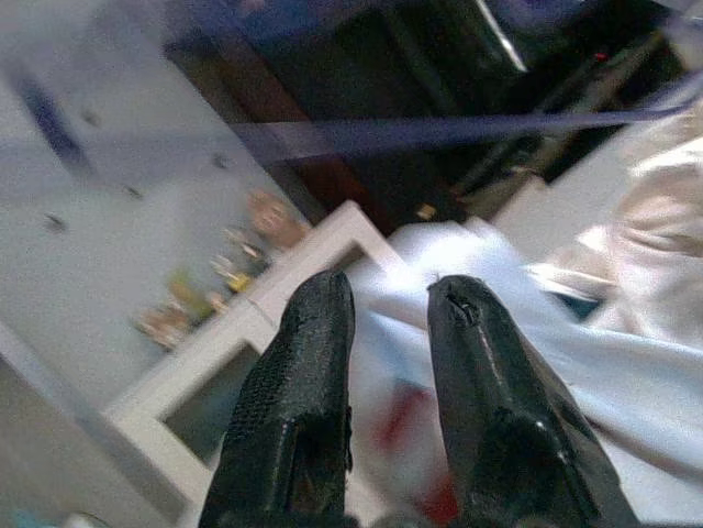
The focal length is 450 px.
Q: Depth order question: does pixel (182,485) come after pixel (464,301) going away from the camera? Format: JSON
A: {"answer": true}
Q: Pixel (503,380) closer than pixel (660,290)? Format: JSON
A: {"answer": true}
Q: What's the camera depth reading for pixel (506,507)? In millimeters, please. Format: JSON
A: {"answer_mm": 65}
